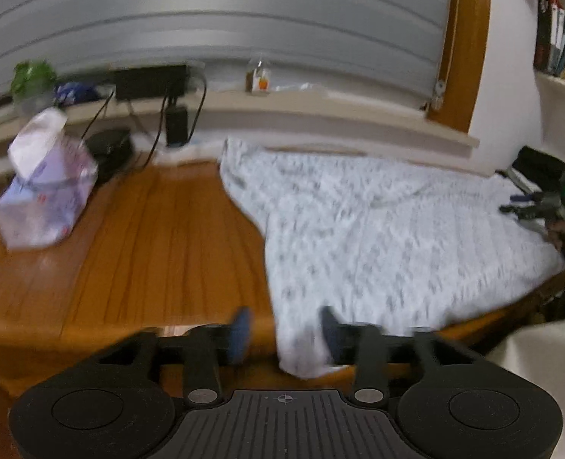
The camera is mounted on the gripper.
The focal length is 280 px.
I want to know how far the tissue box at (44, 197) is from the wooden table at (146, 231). 12.3 centimeters.
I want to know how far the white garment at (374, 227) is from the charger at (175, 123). 33.4 centimeters.
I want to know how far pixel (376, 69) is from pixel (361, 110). 17.1 centimeters.
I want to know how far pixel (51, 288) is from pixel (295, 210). 27.2 centimeters.
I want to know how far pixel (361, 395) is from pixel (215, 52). 59.4 centimeters.
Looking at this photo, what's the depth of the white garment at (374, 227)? 32.5 centimeters.
